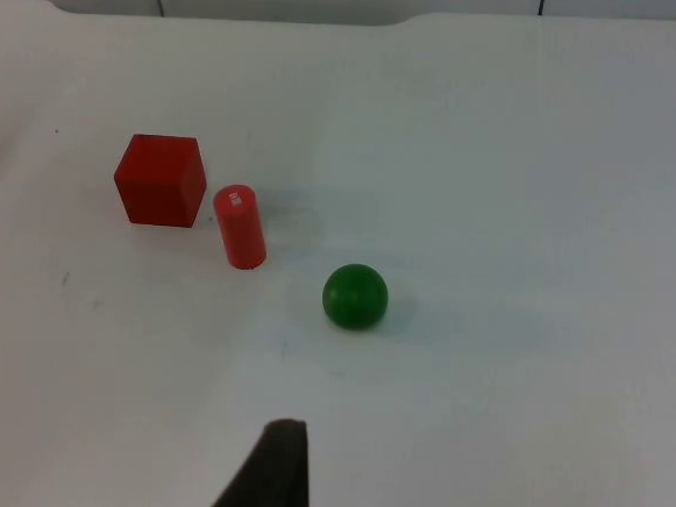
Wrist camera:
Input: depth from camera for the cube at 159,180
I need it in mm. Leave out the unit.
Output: 501
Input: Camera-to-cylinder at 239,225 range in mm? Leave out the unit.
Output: 470
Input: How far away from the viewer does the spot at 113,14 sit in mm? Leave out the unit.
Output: 773
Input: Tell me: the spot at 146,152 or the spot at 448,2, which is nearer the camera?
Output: spot at 146,152
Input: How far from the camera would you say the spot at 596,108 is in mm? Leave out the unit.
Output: 606
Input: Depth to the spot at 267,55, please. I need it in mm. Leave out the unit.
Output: 685
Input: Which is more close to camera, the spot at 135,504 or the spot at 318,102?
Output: spot at 135,504
